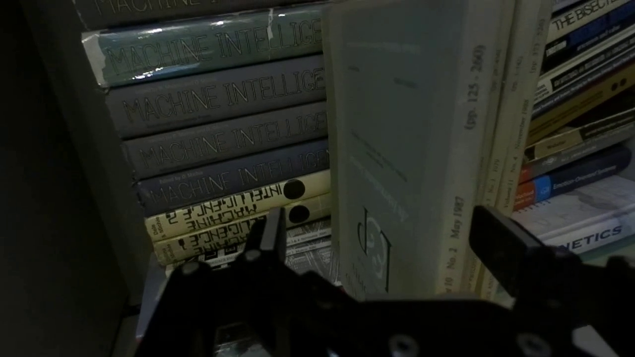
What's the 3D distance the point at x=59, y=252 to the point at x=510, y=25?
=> Roughly 45.2 cm.
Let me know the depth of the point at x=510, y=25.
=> Depth: 16.4 cm.
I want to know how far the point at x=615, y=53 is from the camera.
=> 40.4 cm or so.
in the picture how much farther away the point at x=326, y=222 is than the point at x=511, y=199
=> 18.8 cm.
